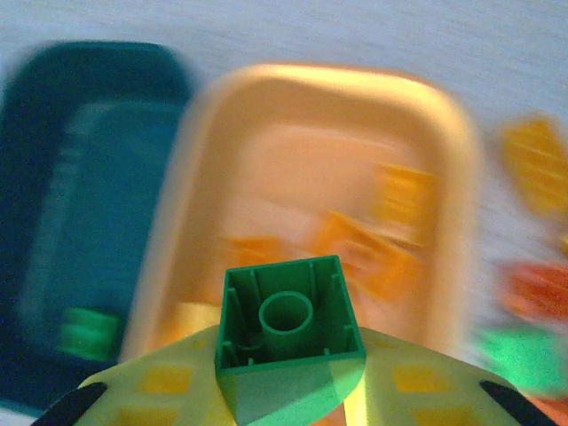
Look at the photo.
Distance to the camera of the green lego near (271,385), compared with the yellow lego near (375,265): closer.
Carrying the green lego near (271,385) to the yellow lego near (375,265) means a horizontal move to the right in the frame.
